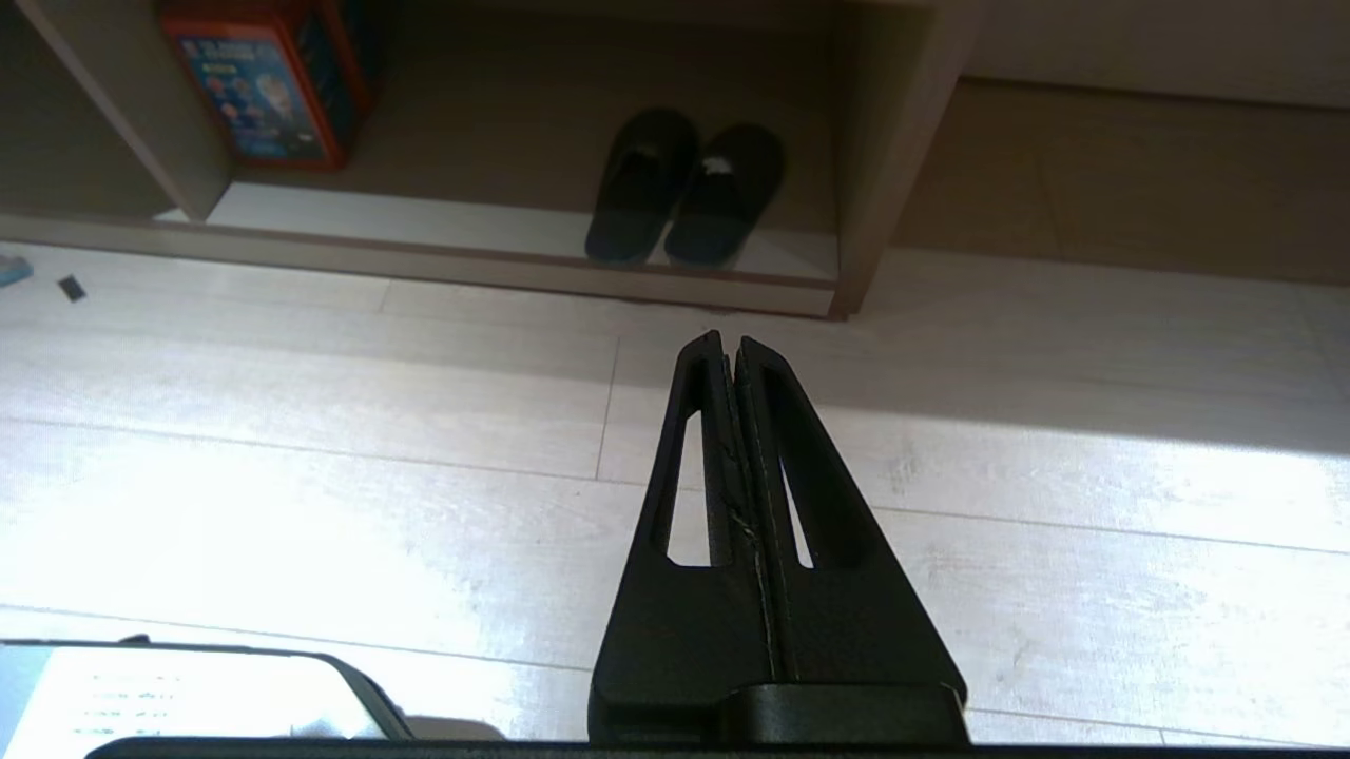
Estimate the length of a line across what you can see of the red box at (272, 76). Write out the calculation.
True span ≈ 16.4 cm
Endpoints: (207, 104), (335, 50)
Span in the image = √((335 - 207)² + (104 - 50)²) = 139 px
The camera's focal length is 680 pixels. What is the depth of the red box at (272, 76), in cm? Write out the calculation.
Depth = focal length × true span / span in the image = 680 × 16.4 / 139 = 80.2 cm
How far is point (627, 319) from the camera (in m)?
0.882
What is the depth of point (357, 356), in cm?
83.8
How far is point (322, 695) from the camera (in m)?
0.417
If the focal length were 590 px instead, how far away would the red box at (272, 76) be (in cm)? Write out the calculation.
Depth = focal length × true span / span in the image = 590 × 16.4 / 139 = 69.6 cm
